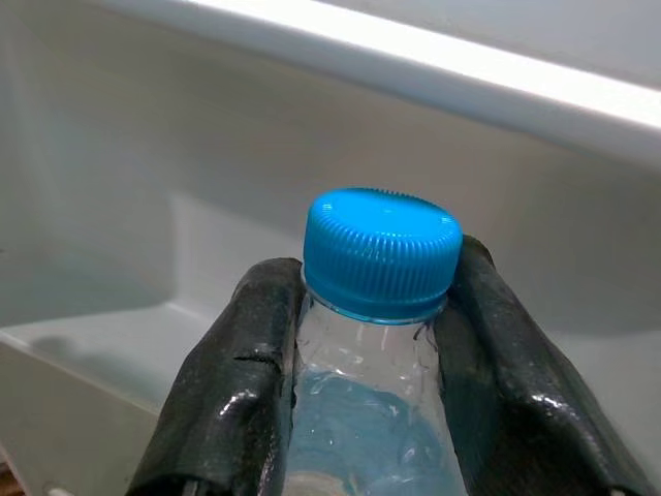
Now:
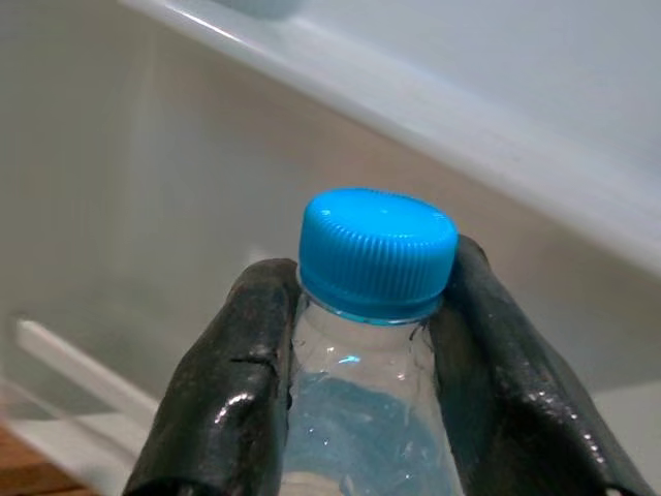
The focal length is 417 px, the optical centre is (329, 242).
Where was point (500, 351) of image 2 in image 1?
on the gripper
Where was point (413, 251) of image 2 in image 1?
moved
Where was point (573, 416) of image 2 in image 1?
on the gripper
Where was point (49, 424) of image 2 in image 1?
out of view
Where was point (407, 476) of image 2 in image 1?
moved
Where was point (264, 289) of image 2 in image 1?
on the gripper
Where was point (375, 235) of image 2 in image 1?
moved
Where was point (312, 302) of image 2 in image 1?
moved
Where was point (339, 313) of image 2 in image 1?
moved
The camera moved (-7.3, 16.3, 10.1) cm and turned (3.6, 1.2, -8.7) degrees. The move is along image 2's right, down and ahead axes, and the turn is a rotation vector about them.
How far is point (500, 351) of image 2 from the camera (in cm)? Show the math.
In image 1: it moves with the camera, so can't triangulate
Depth ≈ 6.2 cm
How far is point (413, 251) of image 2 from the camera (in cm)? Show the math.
In image 1: it moved, so can't triangulate
Depth ≈ 6.8 cm
